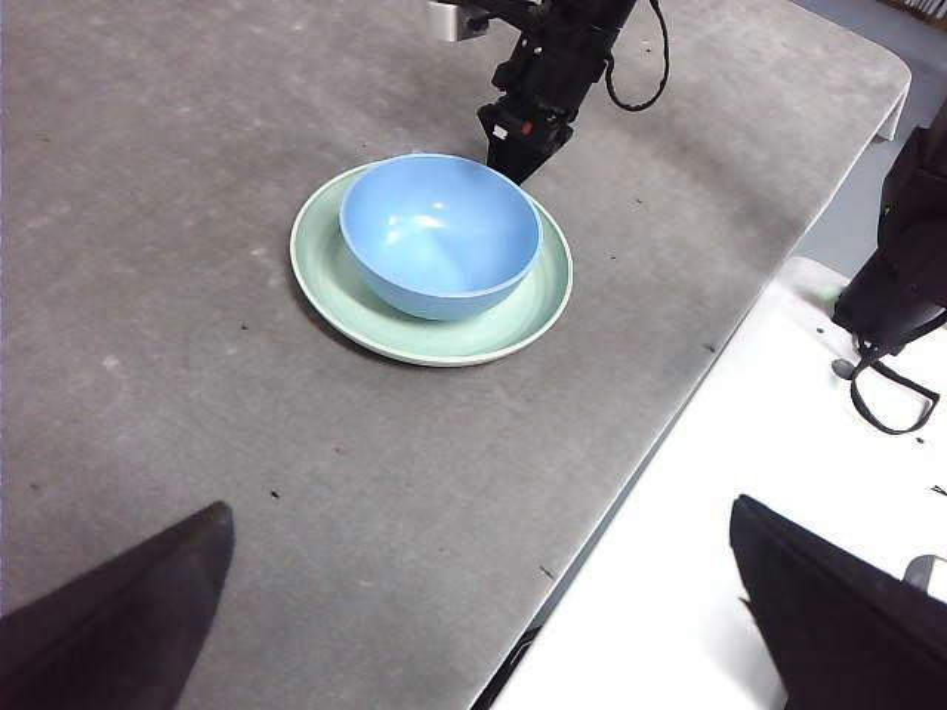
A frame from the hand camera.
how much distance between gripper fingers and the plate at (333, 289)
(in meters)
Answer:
0.363 meters
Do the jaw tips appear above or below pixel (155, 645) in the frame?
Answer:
Above
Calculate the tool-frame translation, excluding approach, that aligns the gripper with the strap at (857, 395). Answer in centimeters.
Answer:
Right: 26.6 centimeters / down: 12.5 centimeters
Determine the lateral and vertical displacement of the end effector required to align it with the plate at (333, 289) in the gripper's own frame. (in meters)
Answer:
Left: 0.105 meters / down: 0.048 meters
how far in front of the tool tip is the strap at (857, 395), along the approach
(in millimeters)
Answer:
338 millimeters
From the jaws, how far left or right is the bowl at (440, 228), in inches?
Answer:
Left: 1.4 inches
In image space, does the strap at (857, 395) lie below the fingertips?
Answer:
No
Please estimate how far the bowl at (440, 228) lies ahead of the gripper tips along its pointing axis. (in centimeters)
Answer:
40.2 centimeters
